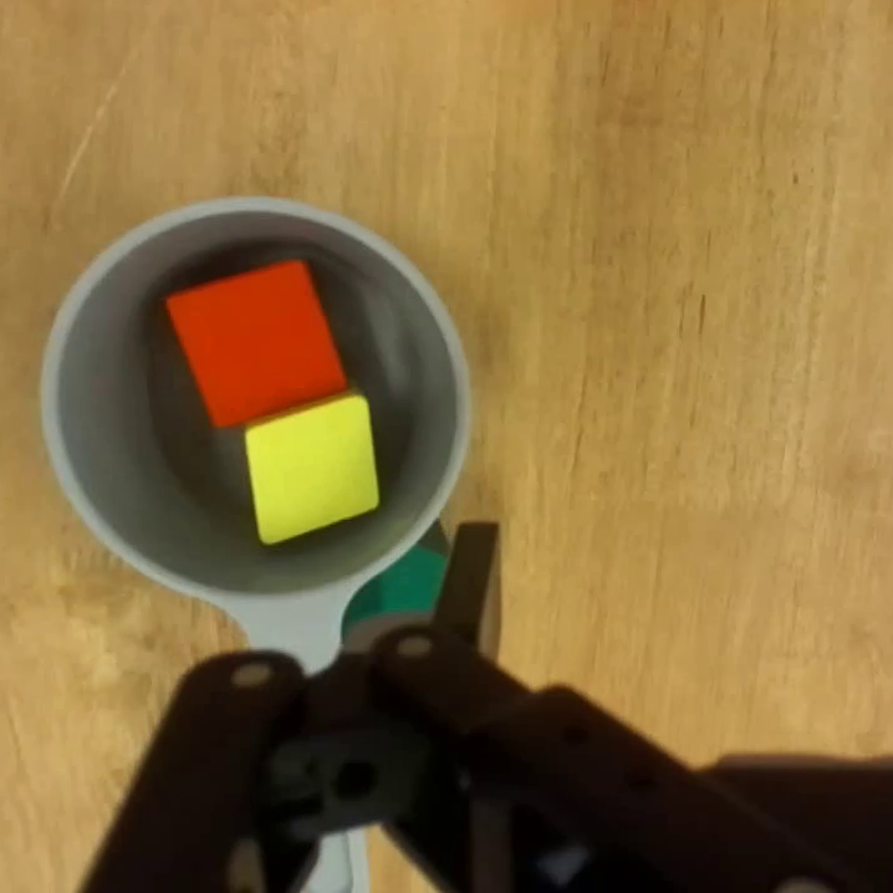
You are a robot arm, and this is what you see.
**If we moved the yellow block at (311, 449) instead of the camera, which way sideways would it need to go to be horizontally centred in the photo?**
Right

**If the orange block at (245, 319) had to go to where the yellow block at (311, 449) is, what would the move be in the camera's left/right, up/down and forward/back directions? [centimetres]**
Right 1.5 cm, down 3.0 cm, forward 0.2 cm

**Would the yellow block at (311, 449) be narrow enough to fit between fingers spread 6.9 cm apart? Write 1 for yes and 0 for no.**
1

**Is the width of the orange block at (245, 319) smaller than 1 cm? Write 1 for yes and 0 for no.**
0

